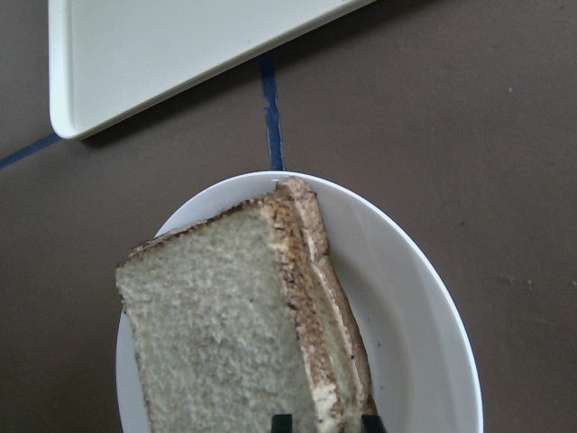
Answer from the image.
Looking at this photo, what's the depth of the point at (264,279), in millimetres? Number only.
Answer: 167
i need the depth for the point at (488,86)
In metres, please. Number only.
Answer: 0.191
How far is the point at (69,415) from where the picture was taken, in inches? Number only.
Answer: 12.4
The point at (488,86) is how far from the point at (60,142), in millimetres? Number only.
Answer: 336
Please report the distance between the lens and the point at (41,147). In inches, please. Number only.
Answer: 14.8
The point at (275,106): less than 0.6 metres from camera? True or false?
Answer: True.
